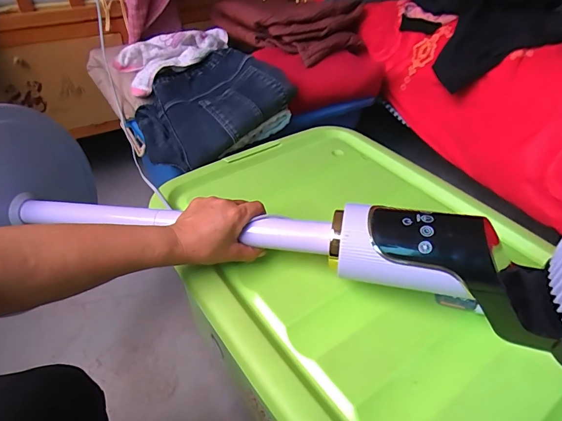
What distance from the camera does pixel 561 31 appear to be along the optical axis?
74.2 cm

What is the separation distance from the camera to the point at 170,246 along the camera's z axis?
0.404 m

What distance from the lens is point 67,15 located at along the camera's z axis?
77.9 centimetres

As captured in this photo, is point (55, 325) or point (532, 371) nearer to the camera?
point (532, 371)

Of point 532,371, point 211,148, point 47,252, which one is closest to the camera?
point 47,252

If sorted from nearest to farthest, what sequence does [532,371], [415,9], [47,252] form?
[47,252] → [532,371] → [415,9]

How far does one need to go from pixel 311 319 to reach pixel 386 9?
0.848 meters

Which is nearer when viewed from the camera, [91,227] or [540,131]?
[91,227]

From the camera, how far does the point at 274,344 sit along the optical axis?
1.327 ft

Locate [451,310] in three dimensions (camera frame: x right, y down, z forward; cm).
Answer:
(20.3, 12.1, 46.5)

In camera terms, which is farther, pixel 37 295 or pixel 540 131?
pixel 540 131

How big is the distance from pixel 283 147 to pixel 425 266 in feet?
1.277

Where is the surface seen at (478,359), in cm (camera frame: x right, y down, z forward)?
(21.1, 16.2, 42.1)

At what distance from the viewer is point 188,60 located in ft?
2.560

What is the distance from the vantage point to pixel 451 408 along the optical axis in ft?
1.249

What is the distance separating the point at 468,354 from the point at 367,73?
0.690 m

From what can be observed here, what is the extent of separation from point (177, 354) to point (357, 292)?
489mm

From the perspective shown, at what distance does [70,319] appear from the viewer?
0.811 meters

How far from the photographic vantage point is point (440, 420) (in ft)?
1.217

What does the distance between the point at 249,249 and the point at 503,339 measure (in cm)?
30.5

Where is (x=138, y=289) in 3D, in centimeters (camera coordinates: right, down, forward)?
(-35.2, 19.4, 87.9)

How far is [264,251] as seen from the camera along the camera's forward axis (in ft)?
1.586

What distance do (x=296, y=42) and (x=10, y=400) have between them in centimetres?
84.6
